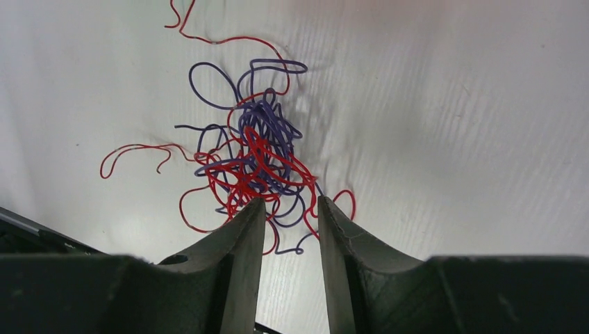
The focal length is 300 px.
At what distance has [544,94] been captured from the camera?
15.6 cm

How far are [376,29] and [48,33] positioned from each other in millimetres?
282

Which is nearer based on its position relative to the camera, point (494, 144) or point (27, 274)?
point (27, 274)

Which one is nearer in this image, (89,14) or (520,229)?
(520,229)

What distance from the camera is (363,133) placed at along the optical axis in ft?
0.643

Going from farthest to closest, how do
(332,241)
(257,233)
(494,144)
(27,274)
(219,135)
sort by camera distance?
(219,135), (494,144), (257,233), (332,241), (27,274)

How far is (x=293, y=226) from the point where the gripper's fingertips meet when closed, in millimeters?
97

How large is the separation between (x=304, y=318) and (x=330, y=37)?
0.773 feet

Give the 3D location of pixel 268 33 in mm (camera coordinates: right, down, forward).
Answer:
(-16, -87, 195)

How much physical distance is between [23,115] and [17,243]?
0.194m

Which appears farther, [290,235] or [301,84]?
[290,235]

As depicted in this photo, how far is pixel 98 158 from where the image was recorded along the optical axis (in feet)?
0.976

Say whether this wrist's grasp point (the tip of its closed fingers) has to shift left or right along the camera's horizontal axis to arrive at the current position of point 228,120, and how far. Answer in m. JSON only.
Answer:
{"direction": "left", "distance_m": 0.048}

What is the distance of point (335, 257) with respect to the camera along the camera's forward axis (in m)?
0.089

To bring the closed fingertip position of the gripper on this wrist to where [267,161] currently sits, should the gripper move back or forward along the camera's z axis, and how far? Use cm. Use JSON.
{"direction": "forward", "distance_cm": 5.8}

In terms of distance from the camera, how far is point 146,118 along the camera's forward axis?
25.8 centimetres

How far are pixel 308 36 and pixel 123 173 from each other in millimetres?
223

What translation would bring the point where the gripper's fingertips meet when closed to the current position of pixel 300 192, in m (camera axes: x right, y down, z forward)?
(0.007, 0.002, 0.078)

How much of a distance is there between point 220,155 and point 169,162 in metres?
0.056

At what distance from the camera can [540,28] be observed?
14.7cm

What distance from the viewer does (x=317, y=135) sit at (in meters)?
0.208

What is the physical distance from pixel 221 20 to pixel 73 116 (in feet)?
0.636

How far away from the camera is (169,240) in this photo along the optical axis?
30.3 cm

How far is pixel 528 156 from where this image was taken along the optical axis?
0.167 m

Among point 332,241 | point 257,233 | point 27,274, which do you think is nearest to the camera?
point 27,274

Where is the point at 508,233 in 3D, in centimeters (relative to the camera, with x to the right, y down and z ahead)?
(13.5, 4.1, 18.6)

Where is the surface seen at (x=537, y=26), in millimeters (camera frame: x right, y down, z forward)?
(121, -70, 147)
